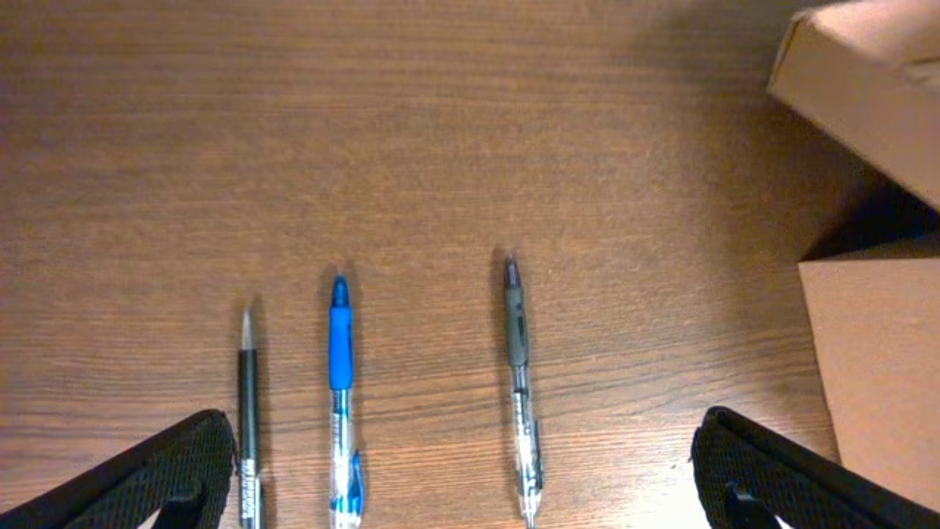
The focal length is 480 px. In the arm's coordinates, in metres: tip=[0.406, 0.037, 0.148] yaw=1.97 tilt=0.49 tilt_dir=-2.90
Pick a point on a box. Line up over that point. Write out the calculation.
Box: pixel (857, 68)
Spot straight below the gripper: (444, 339)
Offset right in the picture ≈ 0.183 m
Offset up in the picture ≈ 0.127 m
Picture right, in the arm's axes = (cos(yaw), sin(yaw)) = (cos(1.97), sin(1.97)) = (-0.389, 0.921)
Picture up, in the arm's axes = (-sin(yaw), cos(yaw)) = (-0.921, -0.389)
Move = offset right * picture right + offset up * picture up = 0.183 * (-0.389, 0.921) + 0.127 * (-0.921, -0.389) = (-0.188, 0.119) m
Target = tip + move = (0.406, 0.037) + (-0.188, 0.119) = (0.218, 0.156) m
Length of the move = sqrt((-0.188)^2 + 0.119^2) = 0.222 m
Lined up to begin with (within 0.02 m)? 0.222 >= 0.02, so no
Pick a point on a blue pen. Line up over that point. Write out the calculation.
Blue pen: pixel (347, 492)
Spot straight below the gripper: (444, 339)
Offset right in the picture ≈ -0.049 m
Offset up in the picture ≈ -0.077 m
Picture right, in the arm's axes = (cos(yaw), sin(yaw)) = (cos(1.97), sin(1.97)) = (-0.389, 0.921)
Picture up, in the arm's axes = (-sin(yaw), cos(yaw)) = (-0.921, -0.389)
Move = offset right * picture right + offset up * picture up = -0.049 * (-0.389, 0.921) + (-0.077) * (-0.921, -0.389) = (0.090, -0.015) m
Target = tip + move = (0.406, 0.037) + (0.090, -0.015) = (0.496, 0.022) m
Length of the move = sqrt(0.090^2 + (-0.015)^2) = 0.091 m
Lined up to begin with (within 0.02 m)? 0.091 >= 0.02, so no
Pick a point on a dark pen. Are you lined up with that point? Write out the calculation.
Dark pen: pixel (250, 465)
Spot straight below the gripper: (444, 339)
Offset right in the picture ≈ -0.097 m
Offset up in the picture ≈ -0.062 m
Picture right, in the arm's axes = (cos(yaw), sin(yaw)) = (cos(1.97), sin(1.97)) = (-0.389, 0.921)
Picture up, in the arm's axes = (-sin(yaw), cos(yaw)) = (-0.921, -0.389)
Move = offset right * picture right + offset up * picture up = -0.097 * (-0.389, 0.921) + (-0.062) * (-0.921, -0.389) = (0.095, -0.065) m
Target = tip + move = (0.406, 0.037) + (0.095, -0.065) = (0.501, -0.028) m
Length of the move = sqrt(0.095^2 + (-0.065)^2) = 0.115 m
Lined up (within 0.02 m)? 0.115 >= 0.02, so no
